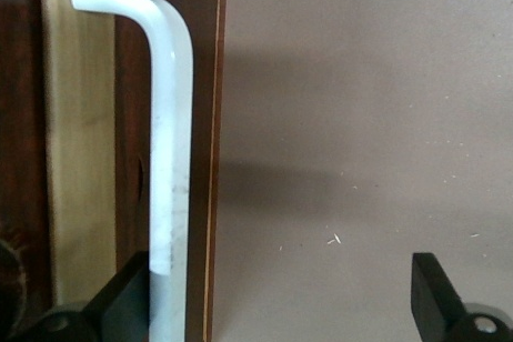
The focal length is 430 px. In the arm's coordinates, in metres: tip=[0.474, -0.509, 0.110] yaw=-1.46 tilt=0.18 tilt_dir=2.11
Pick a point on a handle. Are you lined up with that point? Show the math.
Handle: pixel (164, 27)
Going straight down, the gripper lands at: (326, 179)
Offset right in the picture ≈ -0.021 m
Offset up in the picture ≈ 0.092 m
Picture right, in the arm's axes = (cos(yaw), sin(yaw)) = (cos(-1.46), sin(-1.46)) = (0.111, -0.994)
Picture up, in the arm's axes = (-sin(yaw), cos(yaw)) = (0.994, 0.111)
Move = offset right · picture right + offset up · picture up = -0.021 · (0.111, -0.994) + 0.092 · (0.994, 0.111) = (0.089, 0.031) m
Target = tip + move = (0.474, -0.509) + (0.089, 0.031) = (0.563, -0.478) m
Length of the move = √(0.089² + 0.031²) = 0.094 m
Lined up (within 0.02 m)? 0.094 ≥ 0.02, so no
